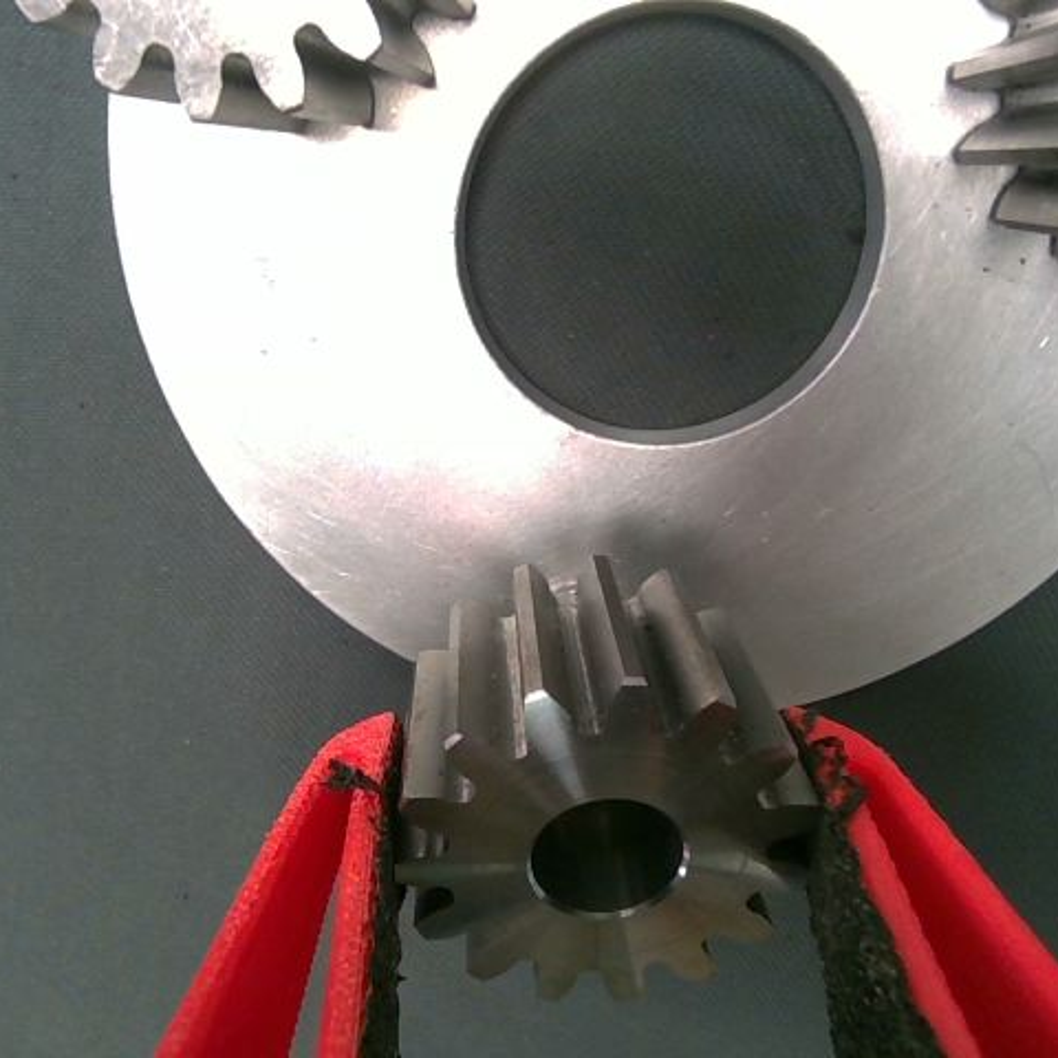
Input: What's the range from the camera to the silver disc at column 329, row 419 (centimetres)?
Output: 11.6 centimetres
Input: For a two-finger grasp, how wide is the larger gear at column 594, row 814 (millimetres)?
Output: 39 millimetres
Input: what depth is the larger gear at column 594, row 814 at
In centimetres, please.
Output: 8.7 centimetres
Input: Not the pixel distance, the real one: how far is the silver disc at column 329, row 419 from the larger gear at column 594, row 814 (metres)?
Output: 0.063 metres
